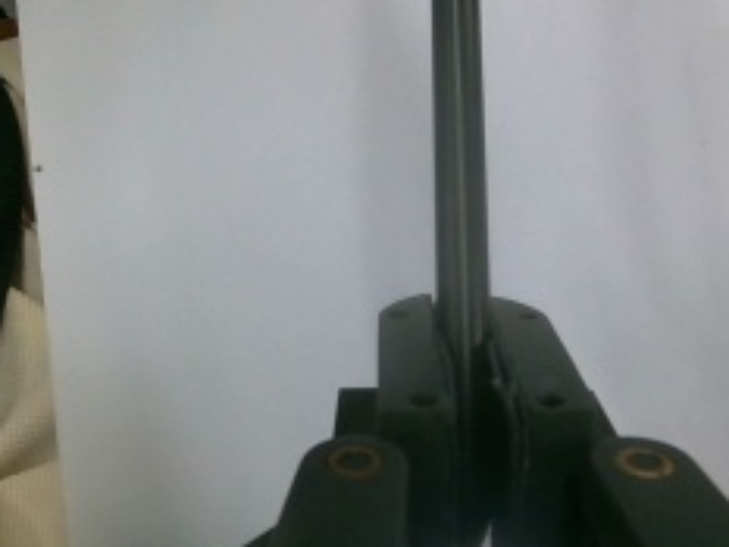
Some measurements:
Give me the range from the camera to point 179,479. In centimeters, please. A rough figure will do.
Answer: 17 cm
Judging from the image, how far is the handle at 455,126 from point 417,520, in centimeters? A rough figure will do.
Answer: 6 cm
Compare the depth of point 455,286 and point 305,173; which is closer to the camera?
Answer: point 455,286
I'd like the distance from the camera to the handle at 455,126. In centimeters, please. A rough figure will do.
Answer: 10 cm
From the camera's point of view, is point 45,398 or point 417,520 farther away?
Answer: point 45,398
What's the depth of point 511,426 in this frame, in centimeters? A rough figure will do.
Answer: 8 cm
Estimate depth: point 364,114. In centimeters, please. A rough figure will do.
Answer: 19 cm
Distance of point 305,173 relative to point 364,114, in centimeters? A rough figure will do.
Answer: 2 cm
